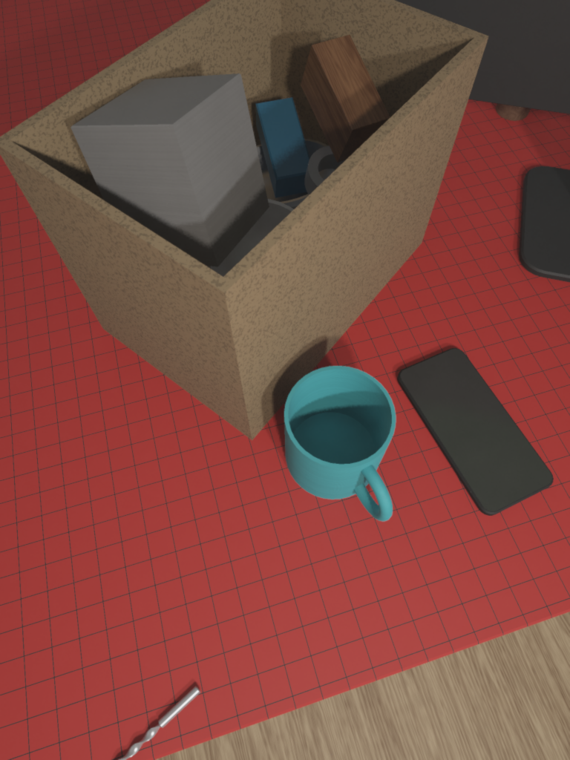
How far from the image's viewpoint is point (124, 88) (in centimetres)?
37.9

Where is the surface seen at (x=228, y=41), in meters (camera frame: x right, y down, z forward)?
(-0.049, -0.290, 0.436)

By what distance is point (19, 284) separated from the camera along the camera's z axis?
1.816ft

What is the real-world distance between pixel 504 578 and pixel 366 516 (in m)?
0.12

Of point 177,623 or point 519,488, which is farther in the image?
point 519,488

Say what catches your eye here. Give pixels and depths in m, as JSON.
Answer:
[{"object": "mug", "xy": [340, 433], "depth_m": 0.465}, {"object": "box", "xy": [179, 161], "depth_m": 0.315}]

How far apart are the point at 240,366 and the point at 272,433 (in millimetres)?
138

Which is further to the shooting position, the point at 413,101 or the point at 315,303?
the point at 315,303

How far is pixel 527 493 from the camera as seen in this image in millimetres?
434

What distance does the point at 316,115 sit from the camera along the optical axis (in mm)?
440

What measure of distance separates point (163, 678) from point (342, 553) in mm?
165

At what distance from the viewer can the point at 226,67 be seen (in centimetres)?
45.1

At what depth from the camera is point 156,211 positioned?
355 mm

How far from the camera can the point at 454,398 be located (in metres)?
0.48

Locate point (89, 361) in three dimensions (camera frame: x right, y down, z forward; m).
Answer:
(-0.195, -0.019, 0.508)

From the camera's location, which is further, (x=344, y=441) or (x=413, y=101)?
(x=344, y=441)

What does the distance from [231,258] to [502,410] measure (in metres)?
0.28

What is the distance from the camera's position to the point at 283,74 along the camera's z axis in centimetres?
51.8
